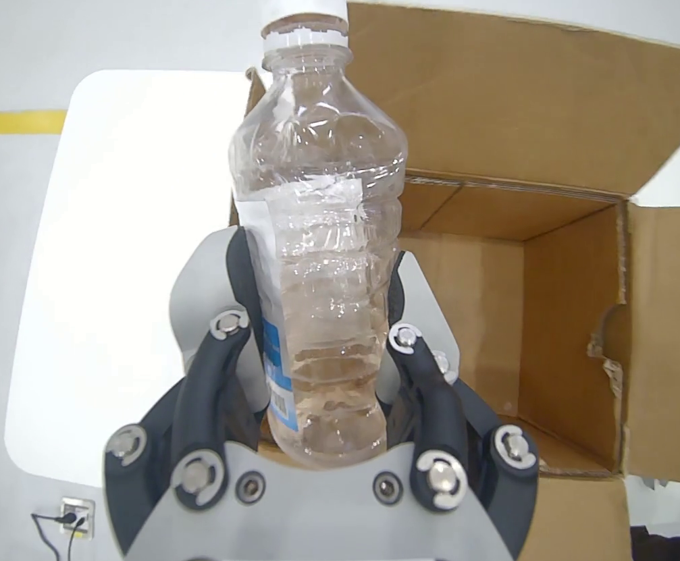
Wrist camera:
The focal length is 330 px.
> farther from camera: the spot at (113, 243) or the spot at (297, 63)? Format: JSON
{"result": "spot at (113, 243)"}
> The spot at (297, 63) from the spot at (528, 293), distance in mm? Format: JSON
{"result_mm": 417}
> Relative to the camera, is the spot at (130, 379) farther off than the spot at (641, 102)? Format: JSON
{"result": true}
> how far away is the spot at (191, 291) from the camera in this shot
[mm] Format: JSON
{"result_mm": 98}
> Can you tell how far the spot at (295, 282) is from the camera in mm? Format: JSON
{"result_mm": 109}
